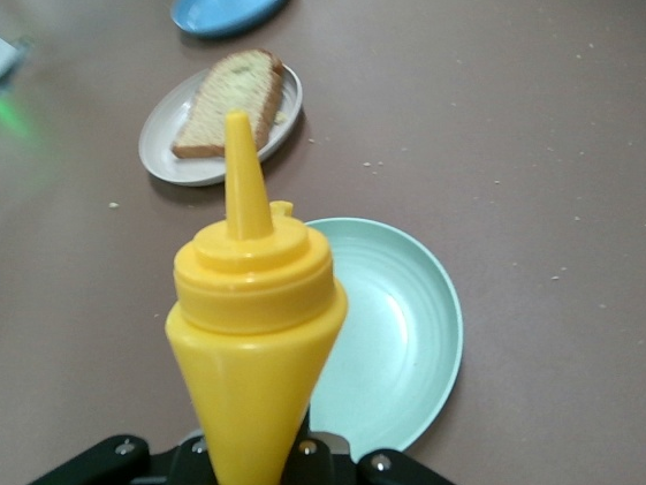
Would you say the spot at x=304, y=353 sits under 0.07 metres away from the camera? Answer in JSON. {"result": false}
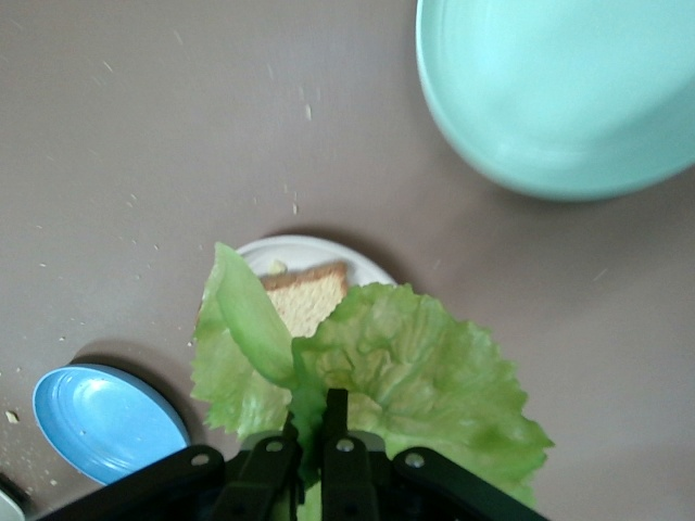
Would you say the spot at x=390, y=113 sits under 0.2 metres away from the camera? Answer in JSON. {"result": false}
